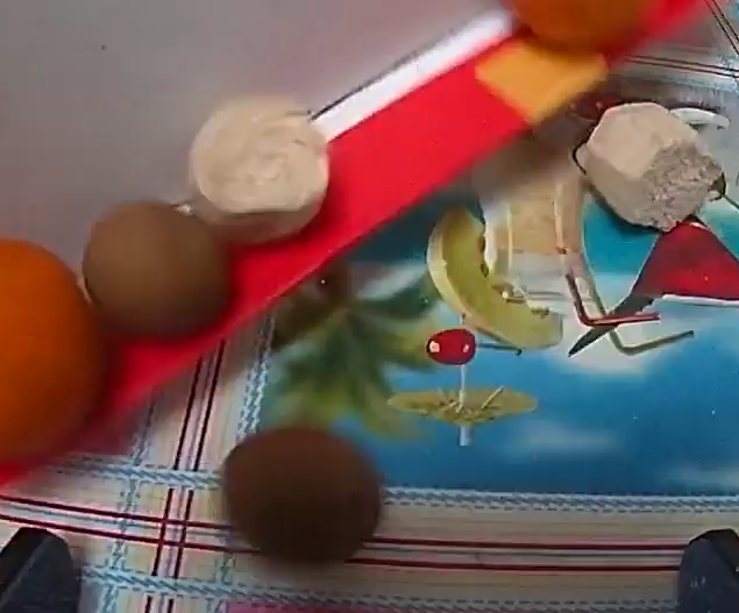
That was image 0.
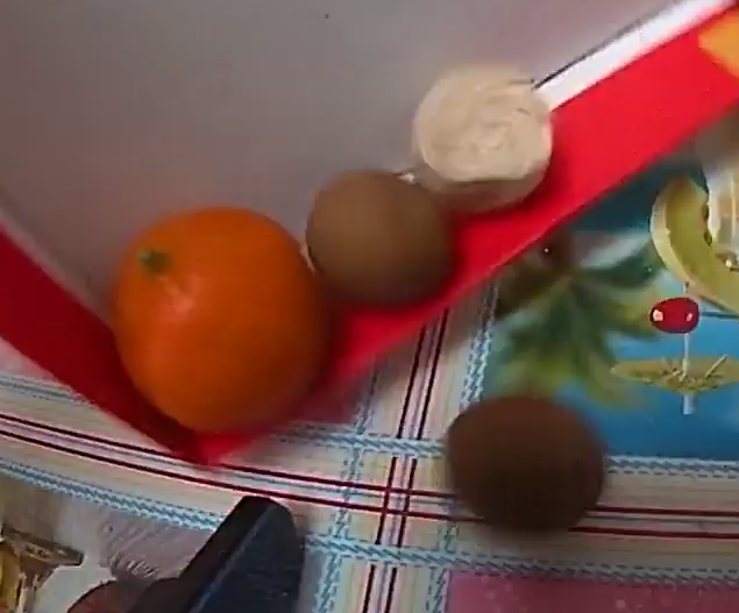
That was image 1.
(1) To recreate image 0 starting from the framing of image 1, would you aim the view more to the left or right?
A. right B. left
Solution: A
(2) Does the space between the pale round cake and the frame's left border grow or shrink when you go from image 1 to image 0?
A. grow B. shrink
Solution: B
